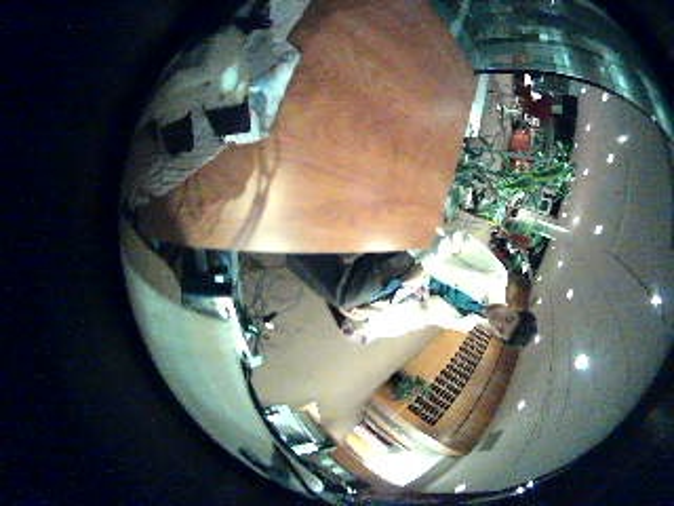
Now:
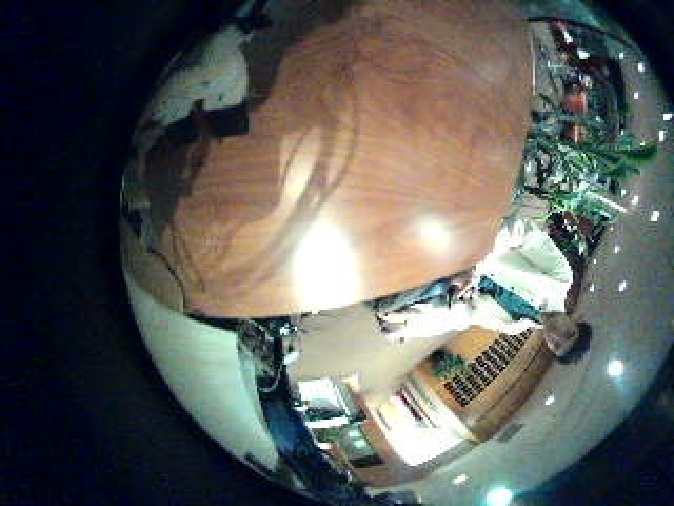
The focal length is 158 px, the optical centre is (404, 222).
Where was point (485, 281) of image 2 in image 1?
[433, 283]
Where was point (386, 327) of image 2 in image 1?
[348, 329]
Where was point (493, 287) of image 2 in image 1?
[441, 288]
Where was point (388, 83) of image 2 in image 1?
[389, 136]
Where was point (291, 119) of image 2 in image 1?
[351, 142]
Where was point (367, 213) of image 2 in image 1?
[371, 194]
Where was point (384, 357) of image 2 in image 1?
[341, 382]
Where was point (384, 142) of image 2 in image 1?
[383, 162]
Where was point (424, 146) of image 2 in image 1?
[398, 167]
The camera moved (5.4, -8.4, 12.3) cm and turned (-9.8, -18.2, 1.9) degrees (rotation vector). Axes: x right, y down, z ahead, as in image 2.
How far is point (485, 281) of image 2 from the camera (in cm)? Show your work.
In image 1: (433, 283)
Lens distortion: too large to triangulate
Depth ≈ 62.8 cm
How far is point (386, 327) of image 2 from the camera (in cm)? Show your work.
In image 1: (348, 329)
Lens distortion: too large to triangulate
Depth ≈ 60.4 cm
